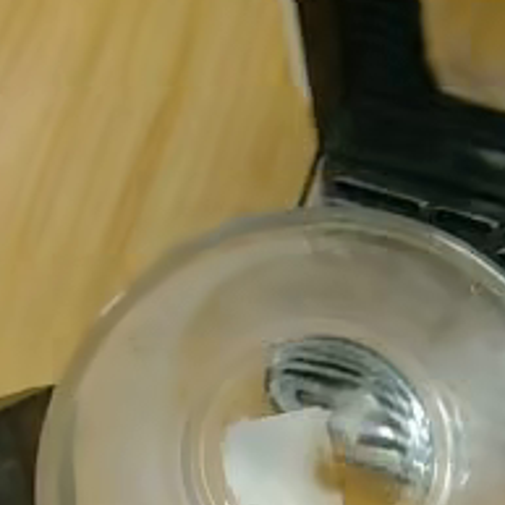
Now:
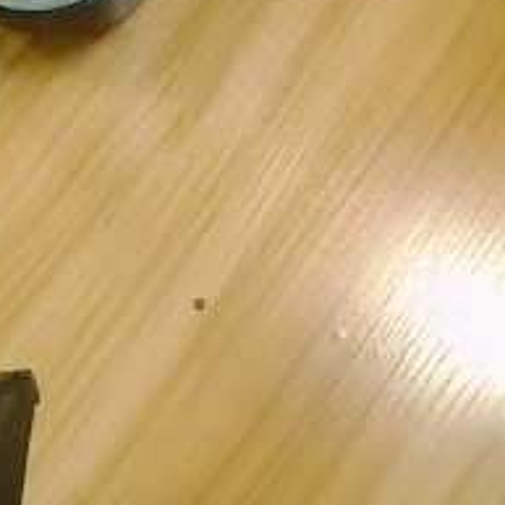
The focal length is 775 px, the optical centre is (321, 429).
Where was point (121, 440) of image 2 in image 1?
out of view
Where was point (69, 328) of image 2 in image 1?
out of view
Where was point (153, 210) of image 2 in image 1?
out of view
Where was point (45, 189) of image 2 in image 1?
out of view
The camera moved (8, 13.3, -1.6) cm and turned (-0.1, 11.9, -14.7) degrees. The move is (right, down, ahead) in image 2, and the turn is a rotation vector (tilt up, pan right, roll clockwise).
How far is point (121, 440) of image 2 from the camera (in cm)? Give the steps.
Same point in image 1: out of view, so can't triangulate
Estimated depth ≈ 23.3 cm
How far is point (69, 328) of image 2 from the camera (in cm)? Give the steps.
Same point in image 1: out of view, so can't triangulate
Estimated depth ≈ 23.3 cm
